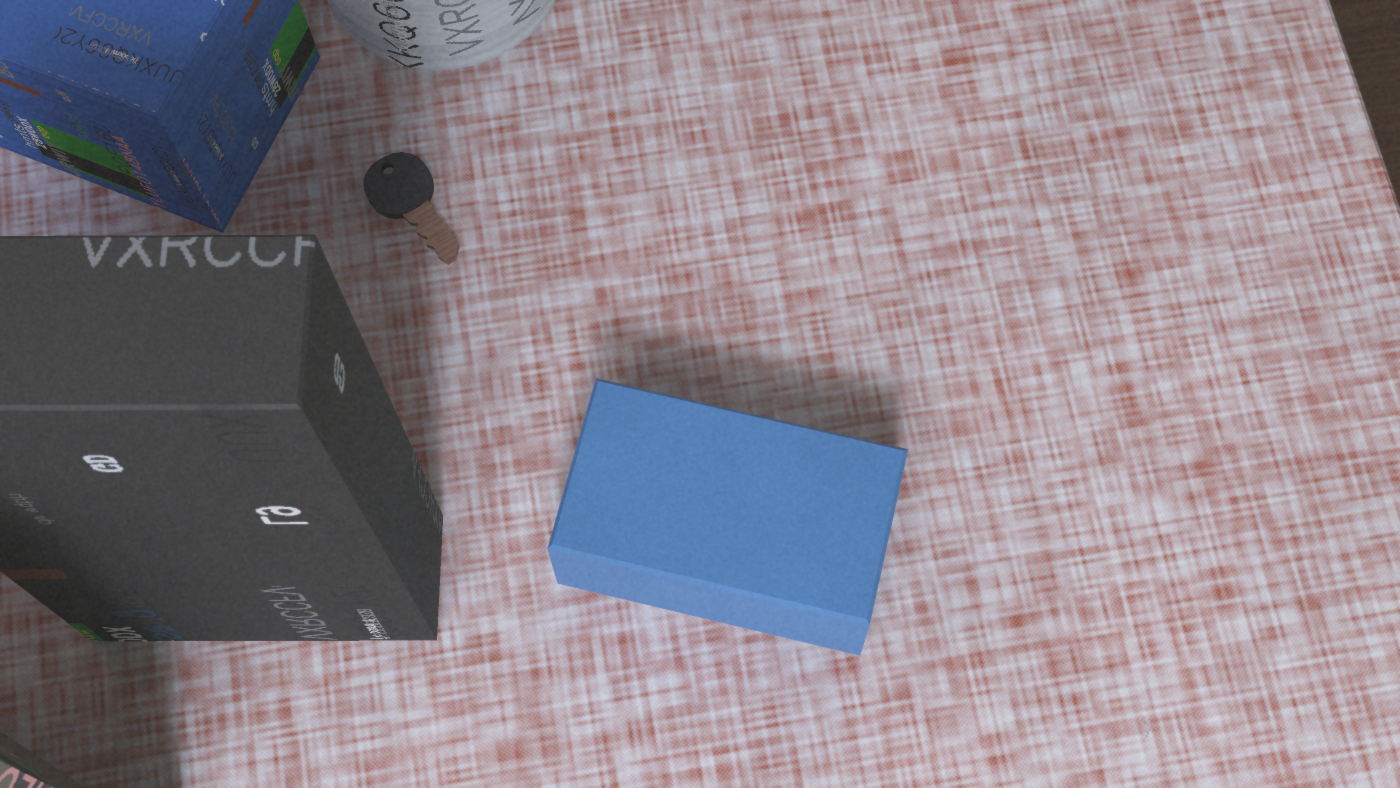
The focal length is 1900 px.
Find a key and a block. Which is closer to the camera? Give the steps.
Key: at (409, 200), depth ≈ 57.1 cm
Block: at (727, 516), depth ≈ 49.9 cm
Depths: 49.9 < 57.1
Closer: block
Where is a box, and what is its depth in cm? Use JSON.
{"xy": [204, 446], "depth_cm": 37.3}
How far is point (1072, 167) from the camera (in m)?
0.58
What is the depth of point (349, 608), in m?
0.49
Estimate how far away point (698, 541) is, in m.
0.50
